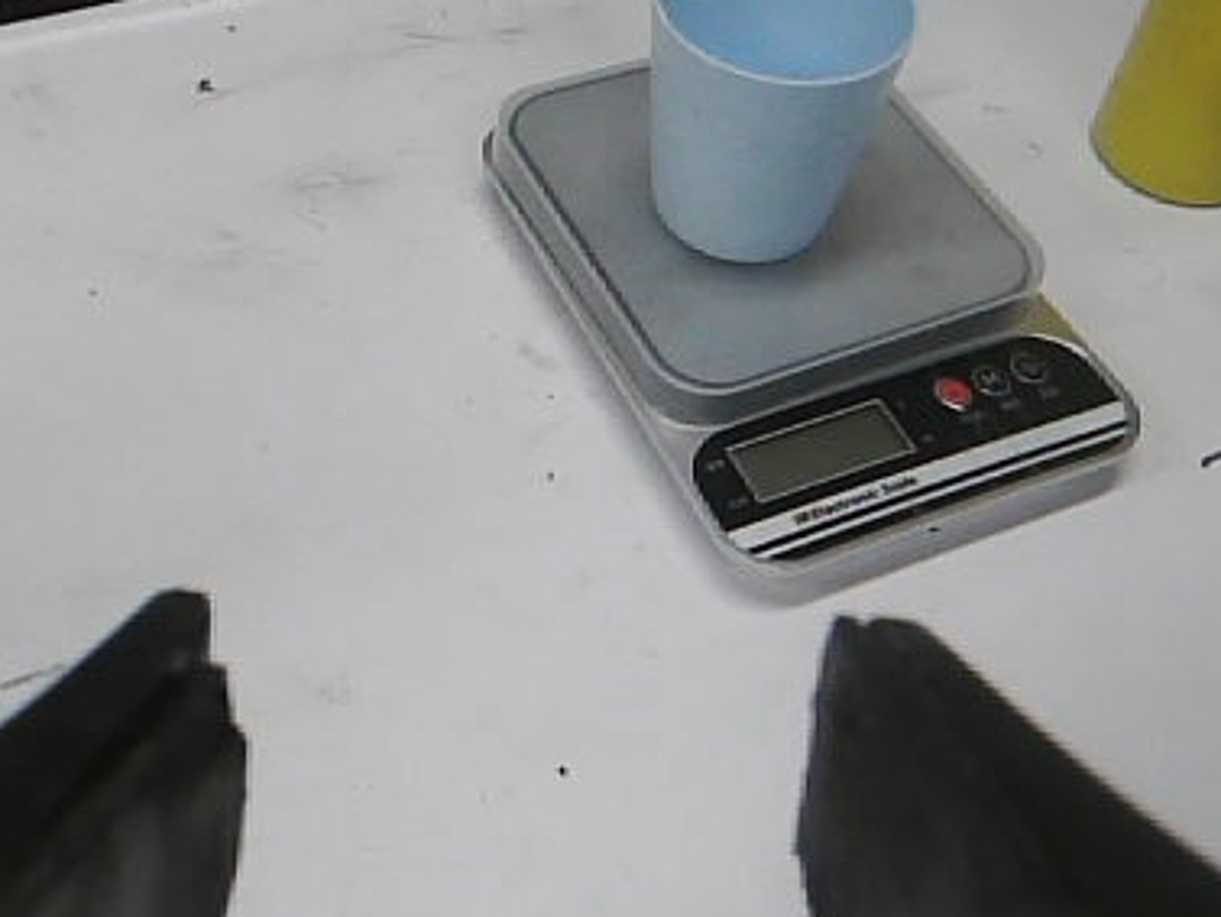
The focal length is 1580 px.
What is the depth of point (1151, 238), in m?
0.576
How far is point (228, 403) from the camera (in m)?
0.493
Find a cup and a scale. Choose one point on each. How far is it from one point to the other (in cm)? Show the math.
Cup: pixel (782, 17), depth ≈ 48.3 cm
Scale: pixel (866, 403), depth ≈ 48.2 cm
Offset in the image plane ≈ 12.0 cm
Depth offset = 48.3 - 48.2 = 0.1 cm
Straight-line distance = sqrt(offset in the image plane^2 + depth offset^2) = sqrt(12.0^2 + 0.1^2) = 12.0 cm
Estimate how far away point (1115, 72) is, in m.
0.595
